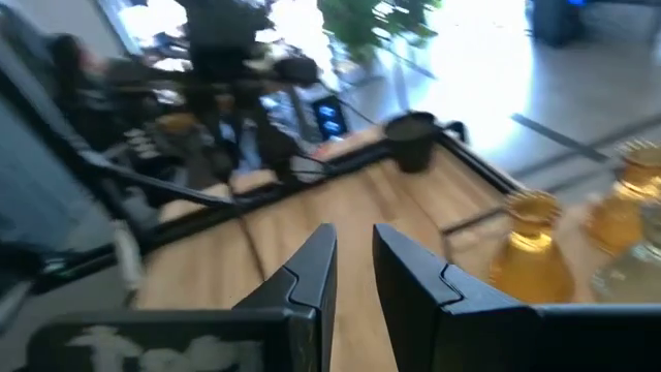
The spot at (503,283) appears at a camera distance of 0.29 metres.
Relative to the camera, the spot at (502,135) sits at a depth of 2.18 metres.
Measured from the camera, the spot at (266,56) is 0.31 metres away.
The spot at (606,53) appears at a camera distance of 2.63 metres.
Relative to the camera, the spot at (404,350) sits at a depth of 0.08 metres.
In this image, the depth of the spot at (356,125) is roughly 2.94 metres.
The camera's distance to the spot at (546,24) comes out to 2.96 metres.
